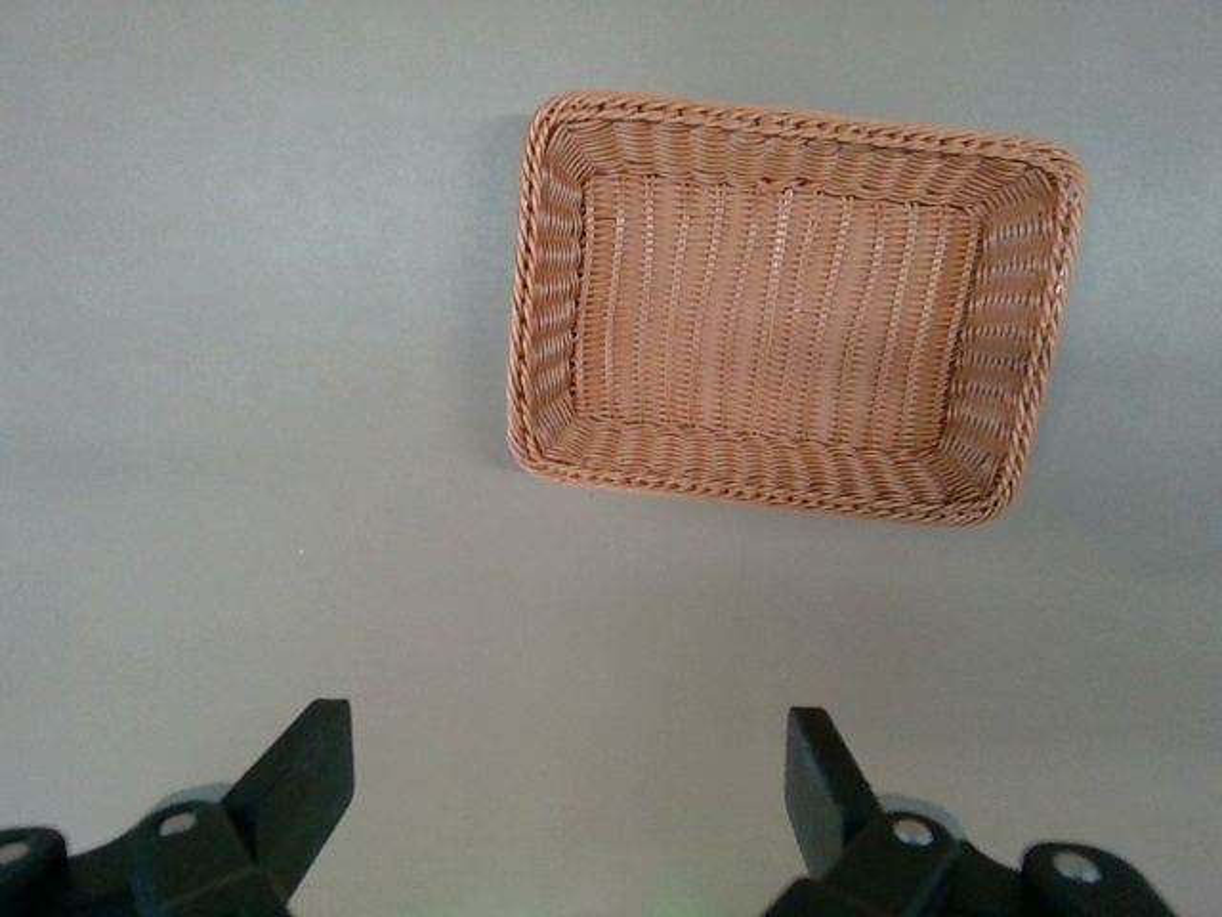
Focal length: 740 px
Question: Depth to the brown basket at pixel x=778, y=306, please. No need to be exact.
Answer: That's 0.53 meters.

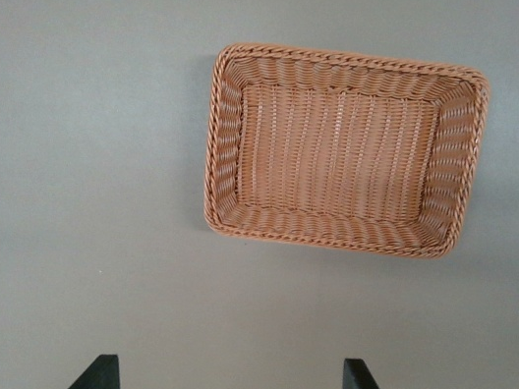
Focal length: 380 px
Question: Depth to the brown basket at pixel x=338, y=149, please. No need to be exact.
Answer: That's 0.55 meters.

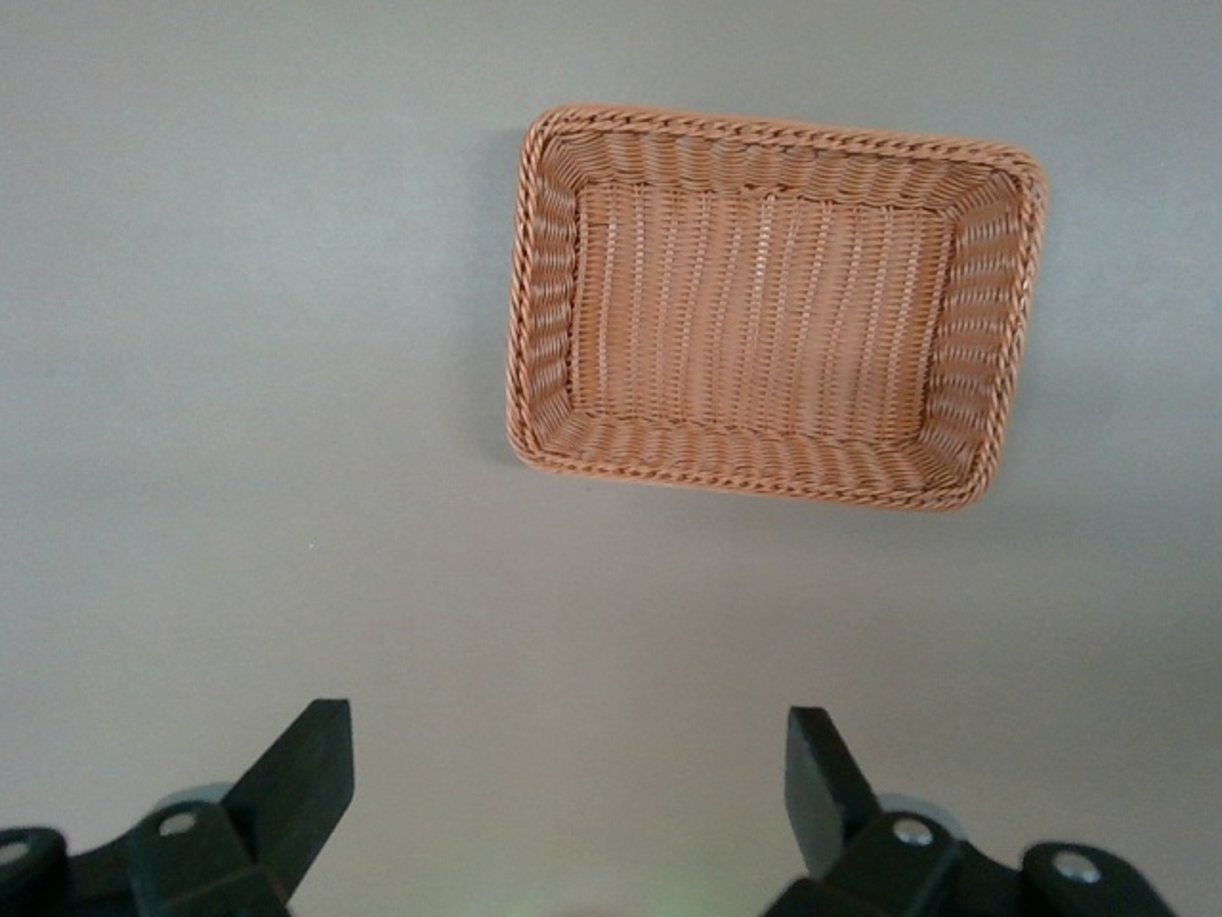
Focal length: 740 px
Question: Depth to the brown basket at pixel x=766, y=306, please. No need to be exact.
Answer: That's 0.56 meters.

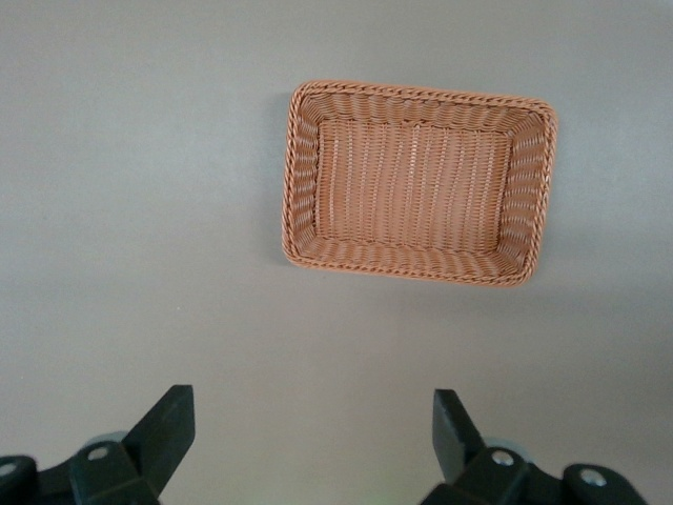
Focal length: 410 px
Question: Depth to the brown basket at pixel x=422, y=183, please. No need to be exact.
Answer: That's 0.59 meters.

